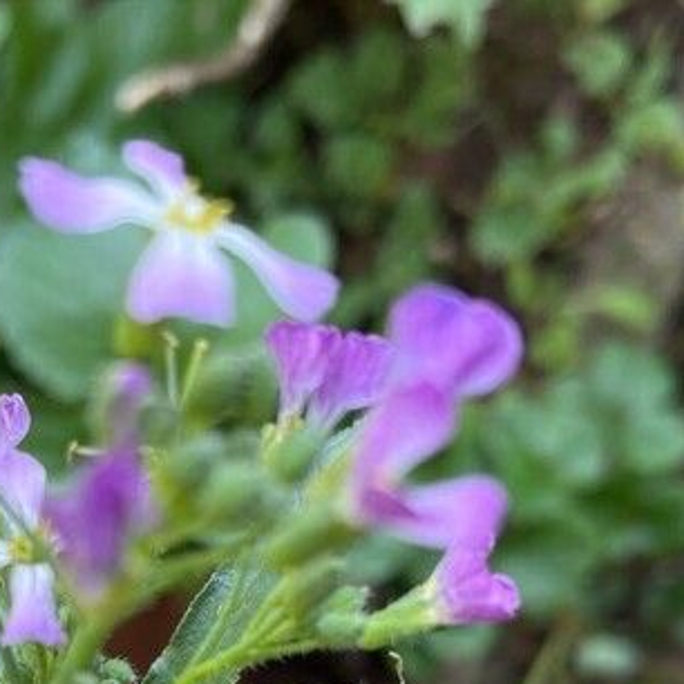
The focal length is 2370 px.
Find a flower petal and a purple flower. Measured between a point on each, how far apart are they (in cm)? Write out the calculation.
Flower petal: pixel (81, 197), depth ~ 18.8 cm
Purple flower: pixel (175, 240), depth ~ 19.2 cm
Gap across the image ~ 0.8 cm
Depth gap = 19.2 - 18.8 = 0.4 cm
Total distance = sqrt(gap across the image**2 + depth gap**2) = sqrt(0.8**2 + 0.4**2) = 0.9 cm
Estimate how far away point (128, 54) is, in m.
0.40
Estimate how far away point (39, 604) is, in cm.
19.1
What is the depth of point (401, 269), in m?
0.39
